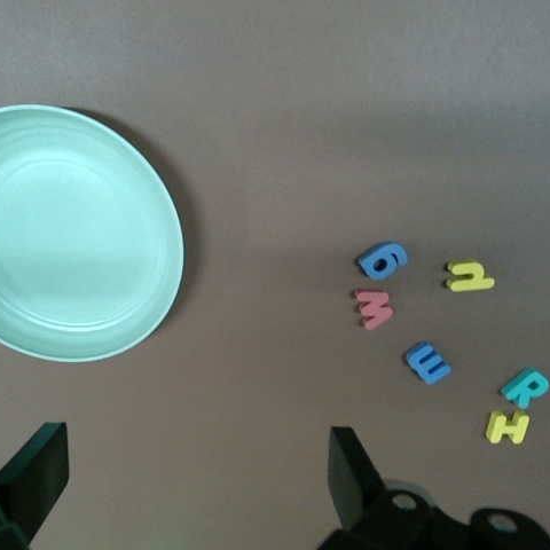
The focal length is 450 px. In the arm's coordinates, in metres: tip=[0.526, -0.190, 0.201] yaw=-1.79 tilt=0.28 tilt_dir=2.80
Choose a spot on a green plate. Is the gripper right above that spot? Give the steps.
Green plate: at (49, 229)
Going straight down, the gripper lands at: (222, 265)
Error right in the image ≈ -0.134 m
Error up in the image ≈ 0.033 m
Image right, in the arm's axes = (cos(yaw), sin(yaw)) = (cos(-1.79), sin(-1.79)) = (-0.217, -0.976)
Image up, in the arm's axes = (-sin(yaw), cos(yaw)) = (0.976, -0.217)
Move = error right × image right + error up × image up = -0.134 × (-0.217, -0.976) + 0.033 × (0.976, -0.217) = (0.061, 0.124) m
Target = tip + move = (0.526, -0.190) + (0.061, 0.124) = (0.587, -0.066) m
Length of the move = √(0.061² + 0.124²) = 0.138 m
Lined up (within 0.02 m)? 0.138 ≥ 0.02, so no
